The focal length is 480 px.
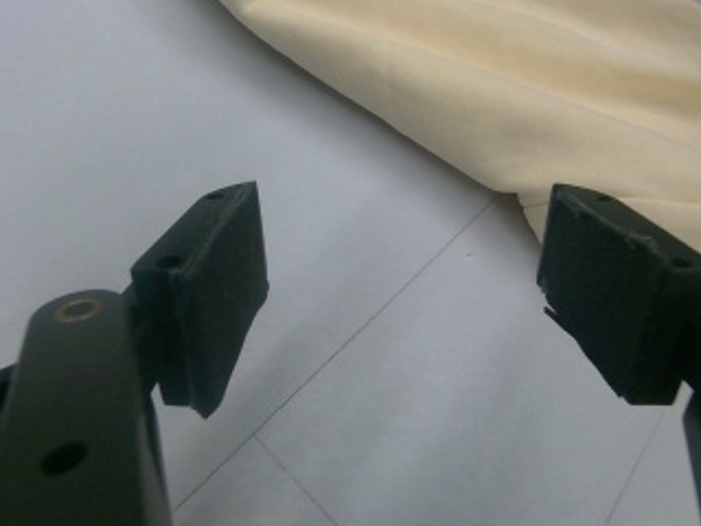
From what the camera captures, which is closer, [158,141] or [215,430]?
[215,430]

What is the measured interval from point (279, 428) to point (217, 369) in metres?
0.057

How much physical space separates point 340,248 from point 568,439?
0.097m

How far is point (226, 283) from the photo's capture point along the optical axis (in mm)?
91

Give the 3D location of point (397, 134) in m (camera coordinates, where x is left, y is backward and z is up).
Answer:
(-0.020, -0.194, 0.053)

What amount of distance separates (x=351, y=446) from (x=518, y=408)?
5.5 cm

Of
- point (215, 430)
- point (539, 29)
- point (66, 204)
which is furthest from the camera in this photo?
point (539, 29)

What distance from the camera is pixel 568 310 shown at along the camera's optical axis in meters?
0.099

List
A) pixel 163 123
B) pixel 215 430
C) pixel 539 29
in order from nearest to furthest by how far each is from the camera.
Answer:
pixel 215 430, pixel 163 123, pixel 539 29

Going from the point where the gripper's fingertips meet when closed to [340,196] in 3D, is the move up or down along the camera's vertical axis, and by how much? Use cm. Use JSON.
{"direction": "up", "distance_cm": 2.0}

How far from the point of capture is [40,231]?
0.499ft

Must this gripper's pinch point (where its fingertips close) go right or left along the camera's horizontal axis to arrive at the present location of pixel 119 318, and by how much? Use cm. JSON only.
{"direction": "left", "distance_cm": 4.5}

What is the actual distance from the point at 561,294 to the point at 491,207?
8.9cm

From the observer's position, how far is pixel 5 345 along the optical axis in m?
0.136

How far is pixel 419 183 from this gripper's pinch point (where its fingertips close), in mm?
84

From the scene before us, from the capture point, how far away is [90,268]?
14.9 cm

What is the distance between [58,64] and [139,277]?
15.0 centimetres

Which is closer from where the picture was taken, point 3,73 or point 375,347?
point 375,347

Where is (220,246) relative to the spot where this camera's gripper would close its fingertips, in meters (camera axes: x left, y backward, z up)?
(0.033, 0.019, -0.002)

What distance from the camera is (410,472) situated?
0.449 ft

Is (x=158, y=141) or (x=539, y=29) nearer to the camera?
(x=158, y=141)

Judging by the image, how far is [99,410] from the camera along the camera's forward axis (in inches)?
2.29

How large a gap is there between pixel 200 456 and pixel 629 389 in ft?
0.351

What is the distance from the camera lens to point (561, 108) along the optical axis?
0.180 m

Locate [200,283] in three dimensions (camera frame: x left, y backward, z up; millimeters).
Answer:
(25, -80, -3)

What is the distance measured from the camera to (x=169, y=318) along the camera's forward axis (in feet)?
0.257

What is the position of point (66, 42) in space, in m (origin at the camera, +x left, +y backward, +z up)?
(0.109, -0.187, 0.085)
